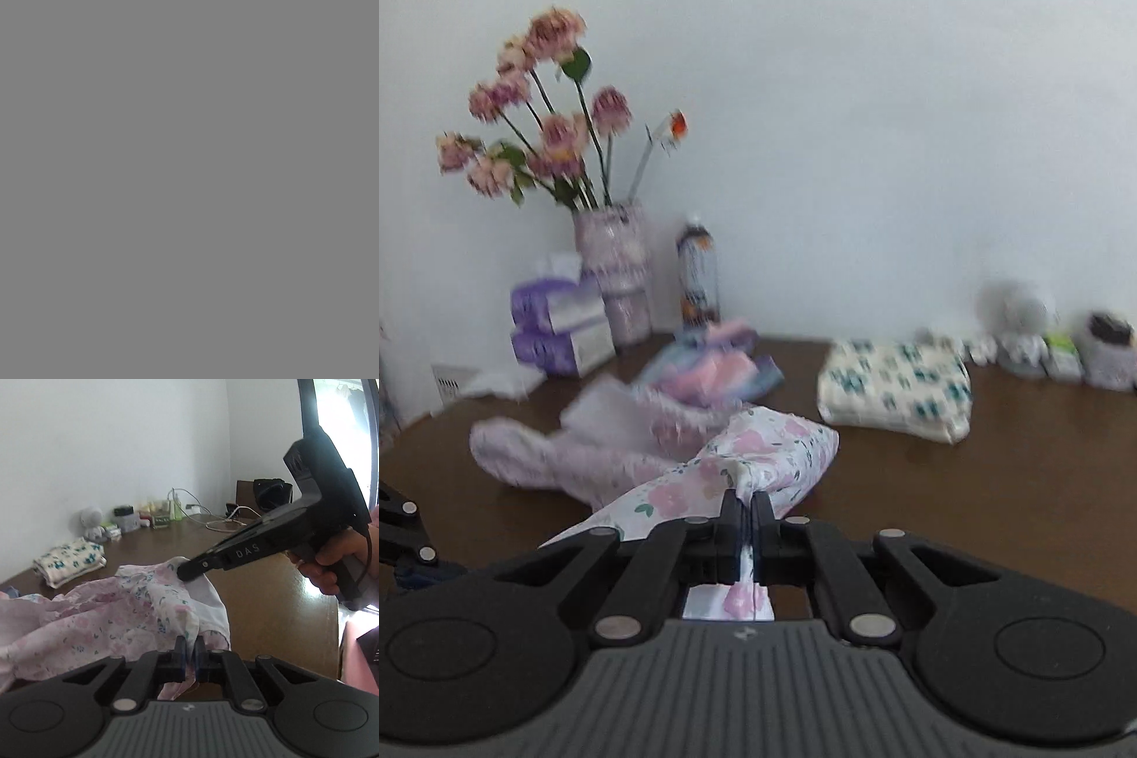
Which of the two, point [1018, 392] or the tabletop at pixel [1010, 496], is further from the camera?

Point [1018, 392].

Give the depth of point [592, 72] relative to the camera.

About 627 mm.

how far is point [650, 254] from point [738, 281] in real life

About 172 mm.

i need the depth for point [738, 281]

About 731 mm.

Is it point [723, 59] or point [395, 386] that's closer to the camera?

Point [723, 59].

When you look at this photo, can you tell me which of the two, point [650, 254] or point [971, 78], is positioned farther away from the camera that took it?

Point [650, 254].

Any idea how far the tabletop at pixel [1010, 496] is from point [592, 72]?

About 919 mm.

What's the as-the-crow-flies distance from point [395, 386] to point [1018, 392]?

About 2031 mm.

